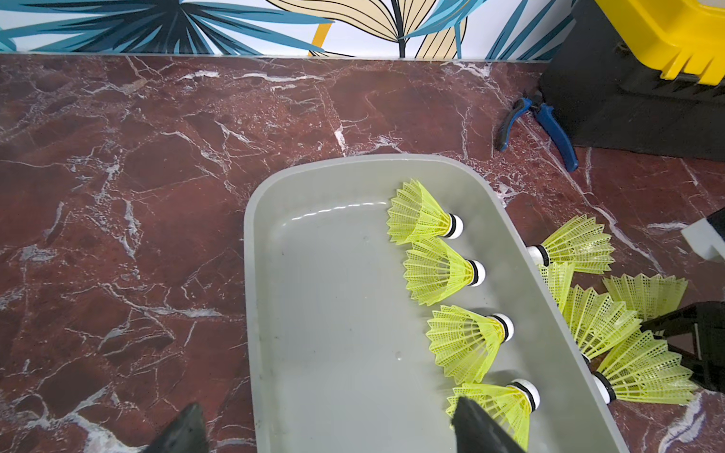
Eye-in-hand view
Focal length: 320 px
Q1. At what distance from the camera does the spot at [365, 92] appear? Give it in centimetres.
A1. approx. 48.7 cm

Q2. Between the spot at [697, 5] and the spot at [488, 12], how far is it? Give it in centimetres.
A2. approx. 26.2 cm

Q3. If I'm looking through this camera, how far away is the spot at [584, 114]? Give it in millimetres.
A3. approx. 480 mm

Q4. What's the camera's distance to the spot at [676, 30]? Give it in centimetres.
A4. approx. 38.1 cm

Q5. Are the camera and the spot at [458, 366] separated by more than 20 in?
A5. no

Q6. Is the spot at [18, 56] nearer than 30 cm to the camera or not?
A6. no

